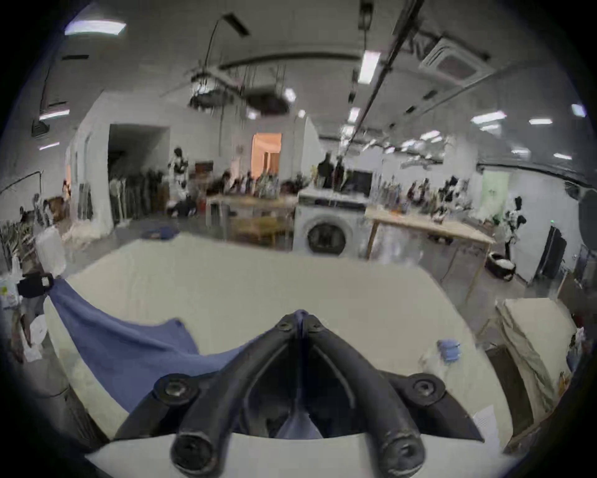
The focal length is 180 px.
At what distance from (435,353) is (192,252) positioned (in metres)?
1.258

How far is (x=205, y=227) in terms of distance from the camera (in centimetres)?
308.8

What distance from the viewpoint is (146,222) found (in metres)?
3.061

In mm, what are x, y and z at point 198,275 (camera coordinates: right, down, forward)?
(-475, 173, 749)

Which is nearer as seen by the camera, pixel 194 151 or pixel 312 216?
pixel 312 216

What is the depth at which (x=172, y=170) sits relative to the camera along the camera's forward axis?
9.925ft

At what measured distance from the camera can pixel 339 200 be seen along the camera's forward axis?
55.51 inches

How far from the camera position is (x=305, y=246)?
1.618m

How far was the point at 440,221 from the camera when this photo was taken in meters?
1.583

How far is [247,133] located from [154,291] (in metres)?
6.908

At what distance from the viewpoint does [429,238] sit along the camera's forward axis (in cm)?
346.5

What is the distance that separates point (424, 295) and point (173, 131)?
6.134 metres

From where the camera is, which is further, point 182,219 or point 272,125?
point 272,125

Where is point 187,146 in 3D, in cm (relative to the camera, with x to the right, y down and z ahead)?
(-345.2, -289.1, 430.5)

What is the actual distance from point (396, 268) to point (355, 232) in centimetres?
57.4

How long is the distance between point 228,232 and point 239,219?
0.723ft

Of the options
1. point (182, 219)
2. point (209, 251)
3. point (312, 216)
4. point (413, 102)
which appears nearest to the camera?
point (209, 251)

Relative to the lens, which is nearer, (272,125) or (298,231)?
(298,231)

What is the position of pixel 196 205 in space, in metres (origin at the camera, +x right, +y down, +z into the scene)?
(-2.415, -0.803, 3.715)

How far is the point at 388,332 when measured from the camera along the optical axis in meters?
0.523

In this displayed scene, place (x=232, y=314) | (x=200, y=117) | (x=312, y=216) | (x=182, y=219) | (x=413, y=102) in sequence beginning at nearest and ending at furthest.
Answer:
(x=232, y=314), (x=312, y=216), (x=182, y=219), (x=200, y=117), (x=413, y=102)

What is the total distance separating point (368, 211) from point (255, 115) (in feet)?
20.999

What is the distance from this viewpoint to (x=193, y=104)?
4.073 metres
